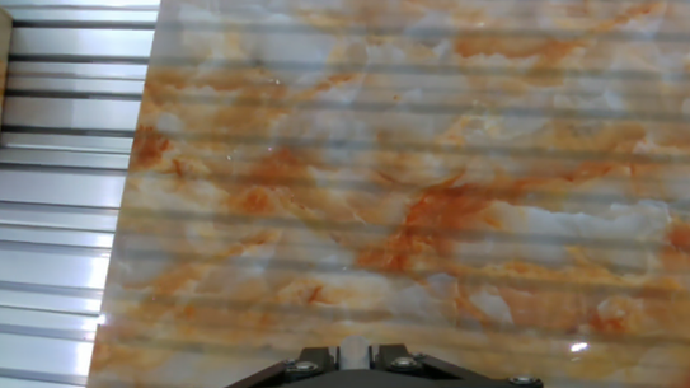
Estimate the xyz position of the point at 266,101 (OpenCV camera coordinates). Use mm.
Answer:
(-79, -93, 580)

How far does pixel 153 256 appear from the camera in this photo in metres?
0.557

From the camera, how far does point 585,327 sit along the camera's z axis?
1.597ft

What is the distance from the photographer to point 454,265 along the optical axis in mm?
515

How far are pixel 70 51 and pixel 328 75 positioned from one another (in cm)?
28.2

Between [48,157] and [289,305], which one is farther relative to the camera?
[48,157]

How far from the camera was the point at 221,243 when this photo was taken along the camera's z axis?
550 millimetres

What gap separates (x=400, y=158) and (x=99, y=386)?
350mm

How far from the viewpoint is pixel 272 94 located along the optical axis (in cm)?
58.1

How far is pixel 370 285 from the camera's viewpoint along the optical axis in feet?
1.709

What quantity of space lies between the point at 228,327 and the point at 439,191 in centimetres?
23.2

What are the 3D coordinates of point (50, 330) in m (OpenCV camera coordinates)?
(-0.280, 0.129, 0.554)

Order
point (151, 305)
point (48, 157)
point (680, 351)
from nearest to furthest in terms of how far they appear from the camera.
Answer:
point (680, 351) → point (151, 305) → point (48, 157)

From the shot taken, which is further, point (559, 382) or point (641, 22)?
point (641, 22)

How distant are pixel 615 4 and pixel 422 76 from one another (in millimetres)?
197

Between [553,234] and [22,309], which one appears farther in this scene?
[22,309]

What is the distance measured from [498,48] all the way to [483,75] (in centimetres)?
3.1

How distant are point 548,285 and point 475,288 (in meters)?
0.063

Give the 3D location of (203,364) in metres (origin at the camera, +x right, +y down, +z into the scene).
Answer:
(-0.128, 0.155, 0.525)

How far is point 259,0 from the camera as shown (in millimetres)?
609

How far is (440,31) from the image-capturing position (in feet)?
1.878

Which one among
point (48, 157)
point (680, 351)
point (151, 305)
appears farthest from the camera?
point (48, 157)

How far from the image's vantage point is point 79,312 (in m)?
0.554
